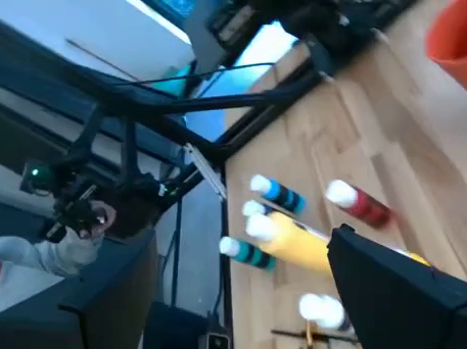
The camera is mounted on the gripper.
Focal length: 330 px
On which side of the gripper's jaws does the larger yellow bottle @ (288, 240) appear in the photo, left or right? right
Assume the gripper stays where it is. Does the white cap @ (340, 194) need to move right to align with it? no
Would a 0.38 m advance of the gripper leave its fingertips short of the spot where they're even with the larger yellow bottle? no
